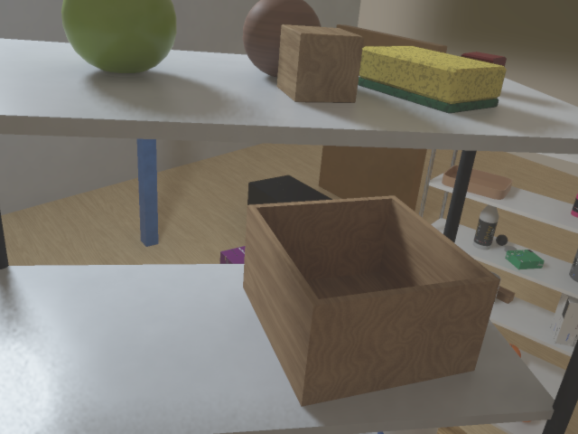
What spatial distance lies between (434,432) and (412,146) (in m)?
0.343

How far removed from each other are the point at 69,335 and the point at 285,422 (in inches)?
7.82

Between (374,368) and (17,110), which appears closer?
(17,110)

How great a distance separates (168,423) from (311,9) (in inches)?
12.06

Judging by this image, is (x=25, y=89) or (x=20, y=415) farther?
(x=20, y=415)

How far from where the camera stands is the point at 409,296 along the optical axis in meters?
0.391

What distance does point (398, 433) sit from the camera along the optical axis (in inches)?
20.61

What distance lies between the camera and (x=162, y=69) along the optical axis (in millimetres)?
398

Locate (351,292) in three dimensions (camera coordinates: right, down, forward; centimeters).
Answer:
(6.3, 7.6, 54.5)

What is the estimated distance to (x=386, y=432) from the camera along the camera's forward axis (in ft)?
1.757

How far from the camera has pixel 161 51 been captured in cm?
35.8

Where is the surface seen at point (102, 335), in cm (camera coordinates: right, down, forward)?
(-15.6, 10.0, 45.8)

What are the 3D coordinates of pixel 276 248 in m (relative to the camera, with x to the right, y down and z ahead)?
(-0.010, 0.025, 0.434)

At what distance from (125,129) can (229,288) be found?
28.8cm

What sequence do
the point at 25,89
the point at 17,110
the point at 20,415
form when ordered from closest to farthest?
the point at 17,110 < the point at 25,89 < the point at 20,415

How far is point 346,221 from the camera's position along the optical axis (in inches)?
21.37

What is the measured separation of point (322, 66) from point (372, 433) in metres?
0.497

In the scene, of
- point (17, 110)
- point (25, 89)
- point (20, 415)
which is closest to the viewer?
point (17, 110)

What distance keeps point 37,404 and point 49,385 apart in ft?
0.062

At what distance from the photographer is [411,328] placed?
0.407 m

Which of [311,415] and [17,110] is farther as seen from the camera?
[311,415]

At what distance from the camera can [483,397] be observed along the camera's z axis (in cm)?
42.6

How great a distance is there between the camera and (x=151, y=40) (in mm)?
345
